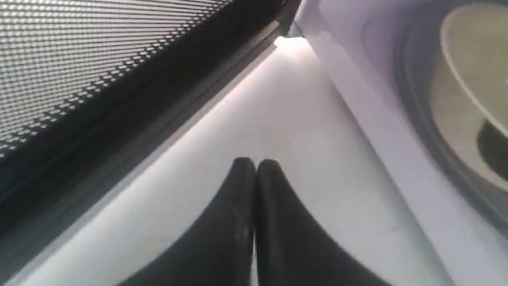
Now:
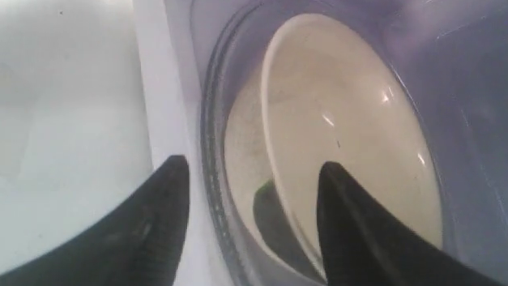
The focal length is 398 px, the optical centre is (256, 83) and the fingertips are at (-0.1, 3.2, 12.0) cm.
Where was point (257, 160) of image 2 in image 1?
[467, 112]
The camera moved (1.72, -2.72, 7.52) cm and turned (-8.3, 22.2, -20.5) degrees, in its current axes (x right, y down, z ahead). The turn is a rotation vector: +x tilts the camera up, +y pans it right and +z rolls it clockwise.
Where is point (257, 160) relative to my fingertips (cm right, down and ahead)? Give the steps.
Same point in image 1: (467, 112)
Lens distortion: small
Corrected for the turn = (467, 112) rotated by (8.3, -22.2, 20.5) degrees = (287, 93)
Shift in y = 93 − 160 = -67 px
Pixels from centre = 93 − 83 = 10 px
Depth = (focal length × move down − pixels from centre × move ahead) / shift = (398 × (-2.72) − 10 × 7.52) / (-67) = (-1082.56 − 75.2) / (-67) = -1157.76 / (-67) = 17.3 cm
Right of the camera = (x − centre x) × depth / focal length = (257 − 256) × 17.3 / 398 = 0.0 cm
Down from the camera = (y − centre y) × depth / focal length = (160 − 83) × 17.3 / 398 = 3.3 cm
Offset = (right, down, depth) − fingertips = (0.0, 3.3, 17.3) − (-0.1, 3.2, 12.0) = (0.1, 0.1, 5.3) cm
Between the fingers? no
